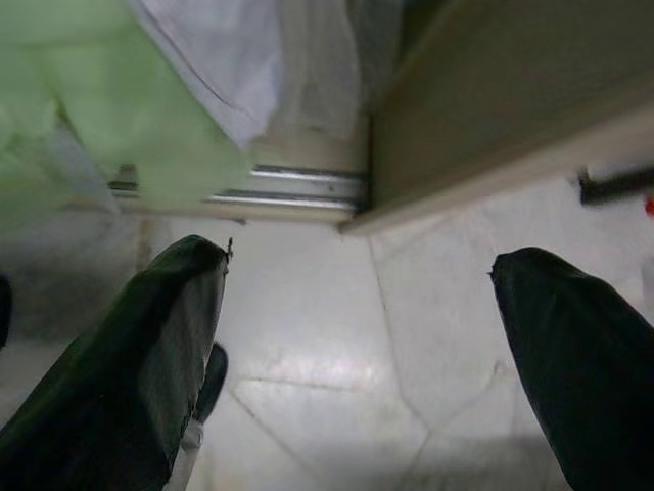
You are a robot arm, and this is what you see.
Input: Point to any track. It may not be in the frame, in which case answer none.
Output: (x=297, y=188)
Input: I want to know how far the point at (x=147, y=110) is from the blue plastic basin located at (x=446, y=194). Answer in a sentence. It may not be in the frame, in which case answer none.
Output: none
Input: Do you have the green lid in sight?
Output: no
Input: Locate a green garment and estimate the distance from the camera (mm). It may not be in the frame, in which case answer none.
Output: (x=103, y=114), 245 mm
